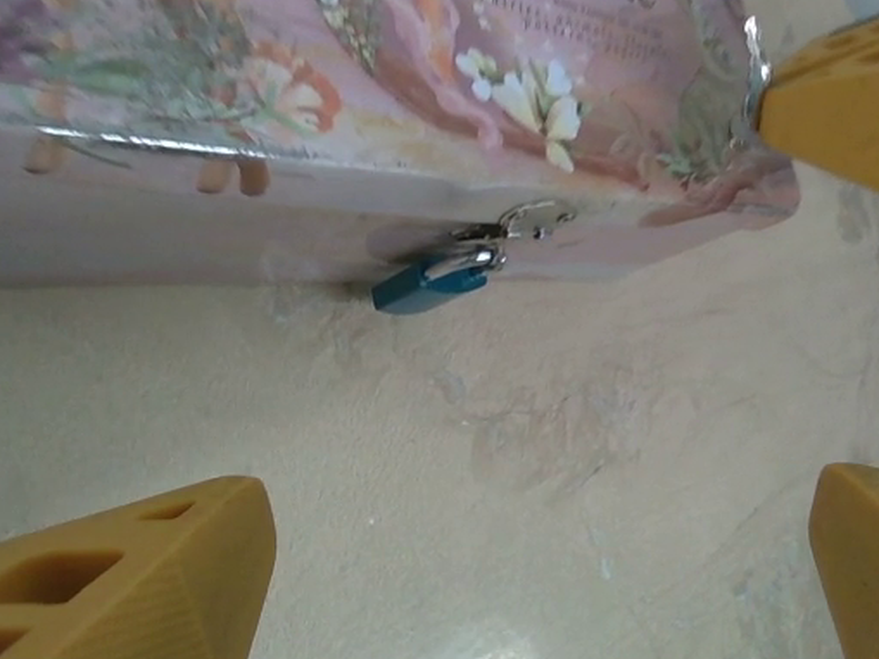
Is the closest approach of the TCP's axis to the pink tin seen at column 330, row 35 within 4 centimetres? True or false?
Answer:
False
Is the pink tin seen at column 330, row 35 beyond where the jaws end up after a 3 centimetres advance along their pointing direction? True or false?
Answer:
True
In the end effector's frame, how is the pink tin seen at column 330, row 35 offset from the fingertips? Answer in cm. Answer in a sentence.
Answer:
Go 4.0 centimetres to the left, 5.3 centimetres up and 6.7 centimetres forward.
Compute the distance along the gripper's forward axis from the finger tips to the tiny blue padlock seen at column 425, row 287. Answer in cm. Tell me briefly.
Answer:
Roughly 9.4 centimetres.
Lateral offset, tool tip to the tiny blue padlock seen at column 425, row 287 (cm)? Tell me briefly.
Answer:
3.0 centimetres to the left, approximately.
